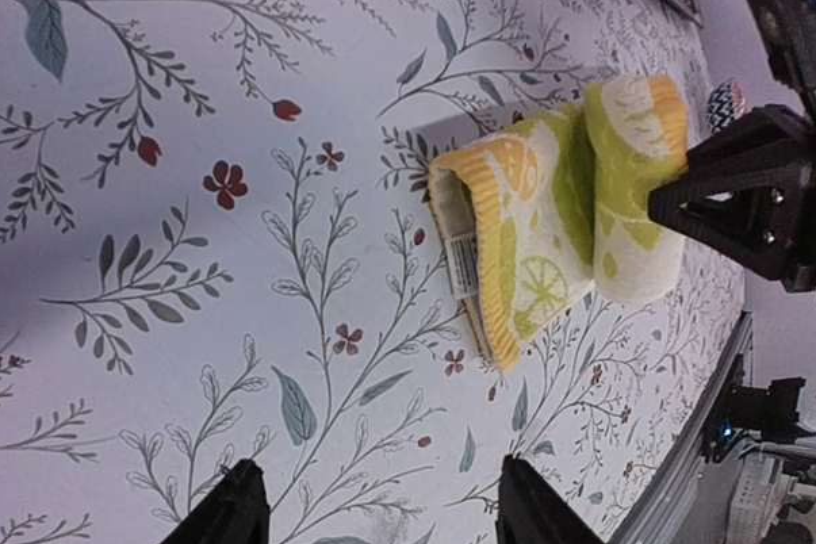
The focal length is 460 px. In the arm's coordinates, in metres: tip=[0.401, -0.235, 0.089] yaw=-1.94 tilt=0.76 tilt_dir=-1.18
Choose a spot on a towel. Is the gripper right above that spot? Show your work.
Towel: at (636, 112)
Where the gripper would land: (255, 395)
Gap right in the picture ≈ 0.148 m
Gap up in the picture ≈ 0.118 m
Picture right, in the arm's axes = (cos(yaw), sin(yaw)) = (cos(-1.94), sin(-1.94)) = (-0.361, -0.933)
Picture up, in the arm's axes = (-sin(yaw), cos(yaw)) = (0.933, -0.361)
Move = gap right × picture right + gap up × picture up = 0.148 × (-0.361, -0.933) + 0.118 × (0.933, -0.361) = (0.057, -0.181) m
New position = tip + move = (0.401, -0.235) + (0.057, -0.181) = (0.458, -0.416) m
Distance to move = √(0.057² + (-0.181)²) = 0.190 m
Lined up (within 0.02 m)? 0.190 ≥ 0.02, so no
